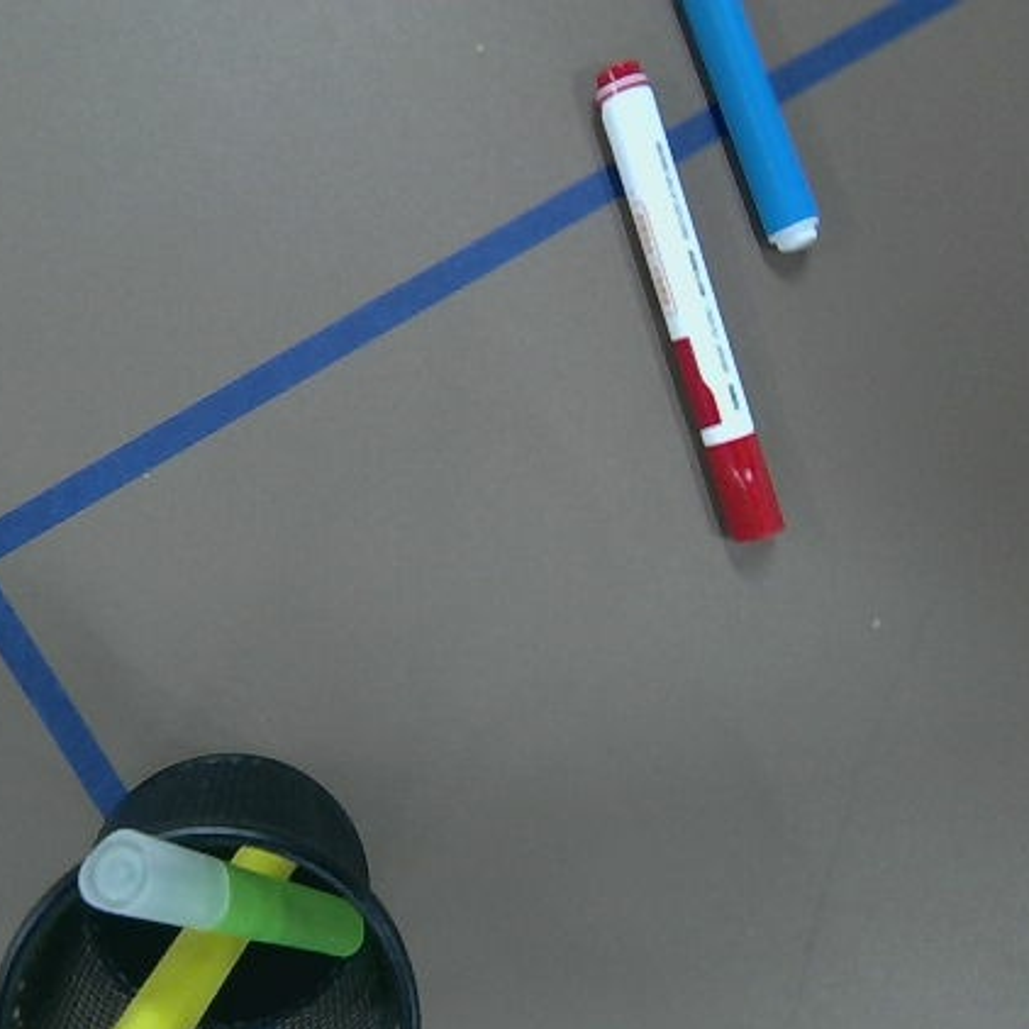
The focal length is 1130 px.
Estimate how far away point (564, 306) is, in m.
0.332
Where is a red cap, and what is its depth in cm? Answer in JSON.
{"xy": [737, 464], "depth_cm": 32.7}
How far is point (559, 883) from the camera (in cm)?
33.8
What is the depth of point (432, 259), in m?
0.328
